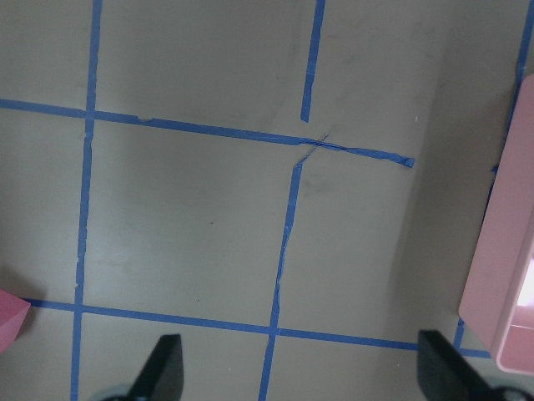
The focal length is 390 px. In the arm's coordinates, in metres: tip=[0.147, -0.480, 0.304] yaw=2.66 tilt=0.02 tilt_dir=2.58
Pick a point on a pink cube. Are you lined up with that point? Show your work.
Pink cube: at (13, 308)
Spot straight below the gripper: (274, 223)
Offset right in the image: about -0.307 m
Offset up in the image: about -0.088 m
Image right, in the arm's axes = (cos(yaw), sin(yaw)) = (cos(2.66), sin(2.66)) = (-0.886, 0.463)
Image up, in the arm's axes = (-sin(yaw), cos(yaw)) = (-0.463, -0.886)
Move = offset right * image right + offset up * image up = -0.307 * (-0.886, 0.463) + (-0.088) * (-0.463, -0.886) = (0.313, -0.064) m
New position = tip + move = (0.147, -0.480) + (0.313, -0.064) = (0.460, -0.544) m
Distance to move = sqrt(0.313^2 + (-0.064)^2) = 0.319 m
Lined up (within 0.02 m)? 0.319 >= 0.02, so no
